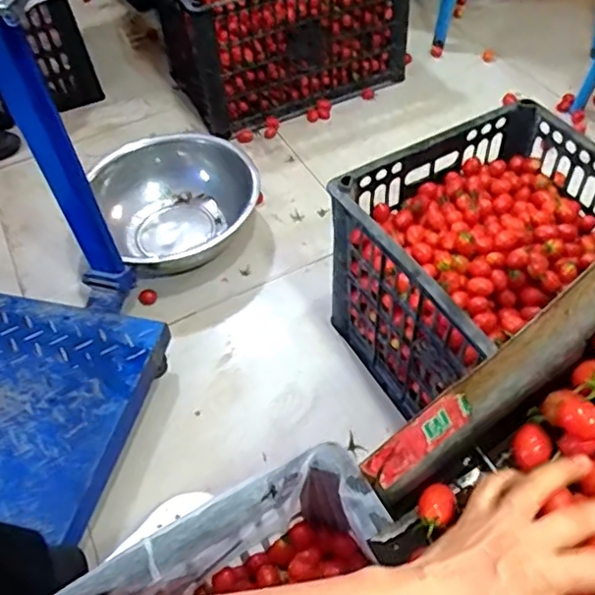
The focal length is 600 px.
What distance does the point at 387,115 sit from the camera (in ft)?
4.511

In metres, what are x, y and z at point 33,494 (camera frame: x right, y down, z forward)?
(-0.321, 0.239, 0.728)

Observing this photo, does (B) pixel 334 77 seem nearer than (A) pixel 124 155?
No

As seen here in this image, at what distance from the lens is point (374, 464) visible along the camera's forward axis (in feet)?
1.223

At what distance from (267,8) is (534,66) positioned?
0.751m

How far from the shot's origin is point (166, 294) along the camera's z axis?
3.335 ft

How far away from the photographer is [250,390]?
91.3 cm

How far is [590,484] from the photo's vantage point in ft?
1.250

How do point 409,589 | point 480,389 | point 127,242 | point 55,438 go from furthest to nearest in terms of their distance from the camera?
point 127,242 → point 55,438 → point 480,389 → point 409,589

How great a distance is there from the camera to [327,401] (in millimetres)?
913

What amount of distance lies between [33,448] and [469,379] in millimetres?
602

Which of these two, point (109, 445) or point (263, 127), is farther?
point (263, 127)

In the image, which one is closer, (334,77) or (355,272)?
(355,272)

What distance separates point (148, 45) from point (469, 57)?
805 mm

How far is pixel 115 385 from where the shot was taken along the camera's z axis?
0.803 meters

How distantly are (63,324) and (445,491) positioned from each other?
25.26 inches

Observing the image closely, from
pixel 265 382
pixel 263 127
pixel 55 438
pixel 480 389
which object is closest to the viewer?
pixel 480 389

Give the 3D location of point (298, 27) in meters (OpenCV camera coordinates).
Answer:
(0.003, -0.532, 1.186)

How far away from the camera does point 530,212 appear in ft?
2.676

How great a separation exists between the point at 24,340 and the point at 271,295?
385 mm

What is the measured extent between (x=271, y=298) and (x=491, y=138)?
42.0 cm

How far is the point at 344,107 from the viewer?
4.402 feet

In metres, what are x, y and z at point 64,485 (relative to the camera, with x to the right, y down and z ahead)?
(-0.286, 0.230, 0.734)
